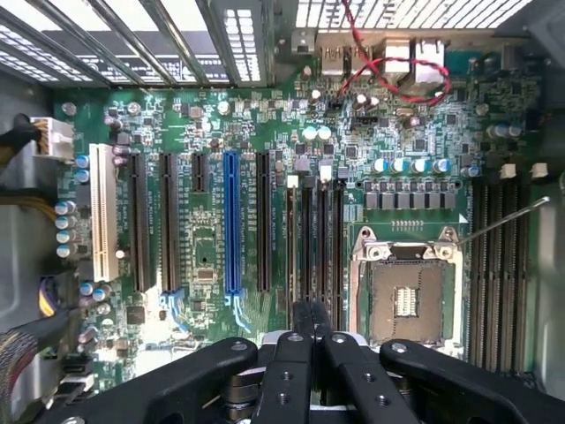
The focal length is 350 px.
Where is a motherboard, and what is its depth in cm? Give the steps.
Location: (228, 205)
Edge pixels: (57, 238), (473, 202)
Apparent size = sqrt((473 - 57)^2 + (238 - 202)^2) = 418 px
Actual size ≈ 27.5 cm
Depth = focal length * actual size / apparent size = 350 * 27.5 / 418 = 23.0 cm
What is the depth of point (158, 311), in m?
0.234
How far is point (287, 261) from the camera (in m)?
0.232
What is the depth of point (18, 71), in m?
0.191
